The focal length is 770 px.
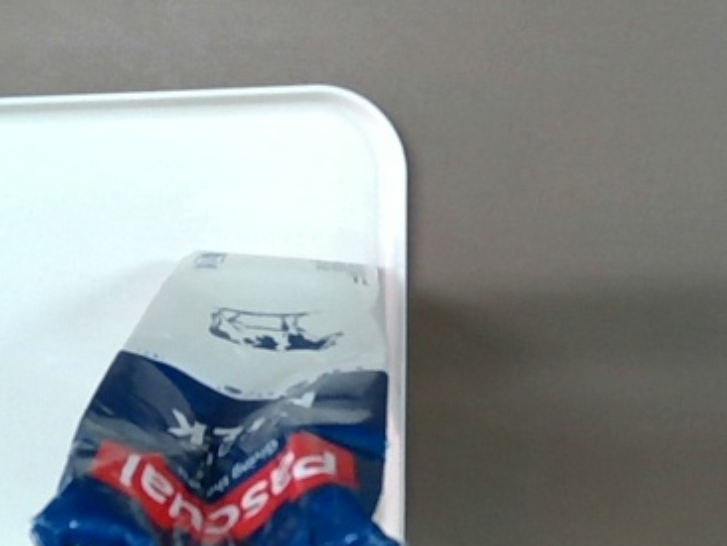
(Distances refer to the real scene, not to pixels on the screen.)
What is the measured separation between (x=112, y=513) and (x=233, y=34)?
0.234 meters

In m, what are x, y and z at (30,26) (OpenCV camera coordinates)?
(-0.136, -0.101, 0.304)

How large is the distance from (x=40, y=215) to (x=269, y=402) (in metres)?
0.203

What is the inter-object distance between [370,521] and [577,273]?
0.221 metres

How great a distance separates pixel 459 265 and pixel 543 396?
0.214 ft

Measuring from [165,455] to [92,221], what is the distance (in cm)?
20.6

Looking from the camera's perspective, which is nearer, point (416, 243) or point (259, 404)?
point (259, 404)

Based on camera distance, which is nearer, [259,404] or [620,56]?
[259,404]

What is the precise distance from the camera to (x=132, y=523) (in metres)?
0.112

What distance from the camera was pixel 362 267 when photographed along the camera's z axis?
30.3 cm

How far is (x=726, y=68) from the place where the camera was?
12.14 inches

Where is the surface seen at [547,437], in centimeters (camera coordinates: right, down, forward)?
(7.6, 6.9, 32.9)

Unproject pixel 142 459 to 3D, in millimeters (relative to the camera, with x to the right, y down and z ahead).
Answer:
(-38, 32, 127)

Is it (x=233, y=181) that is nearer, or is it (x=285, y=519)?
(x=285, y=519)

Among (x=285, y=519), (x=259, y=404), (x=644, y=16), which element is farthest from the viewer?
(x=644, y=16)

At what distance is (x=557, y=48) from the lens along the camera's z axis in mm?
307

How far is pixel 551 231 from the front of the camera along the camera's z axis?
0.317 metres

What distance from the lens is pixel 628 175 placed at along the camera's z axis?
1.030ft

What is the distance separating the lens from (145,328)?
193 millimetres

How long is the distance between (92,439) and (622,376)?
0.248 meters

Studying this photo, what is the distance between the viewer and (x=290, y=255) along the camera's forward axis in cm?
30.7

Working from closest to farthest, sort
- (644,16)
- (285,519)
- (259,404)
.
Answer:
1. (285,519)
2. (259,404)
3. (644,16)

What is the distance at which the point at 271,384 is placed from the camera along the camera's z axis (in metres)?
0.163
